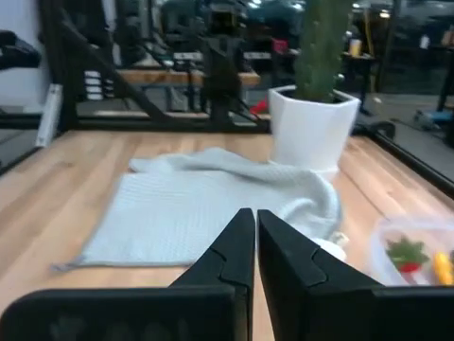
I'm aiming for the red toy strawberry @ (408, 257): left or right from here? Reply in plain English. Looks like right.
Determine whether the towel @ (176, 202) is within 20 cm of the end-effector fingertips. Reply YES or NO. NO
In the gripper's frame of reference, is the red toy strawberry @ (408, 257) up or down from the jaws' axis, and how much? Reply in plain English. Around 14.3 cm down, I think.
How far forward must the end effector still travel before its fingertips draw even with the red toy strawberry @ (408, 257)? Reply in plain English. The red toy strawberry @ (408, 257): 17.1 cm.
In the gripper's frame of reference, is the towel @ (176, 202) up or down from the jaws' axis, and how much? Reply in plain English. Move the gripper 14.2 cm down.
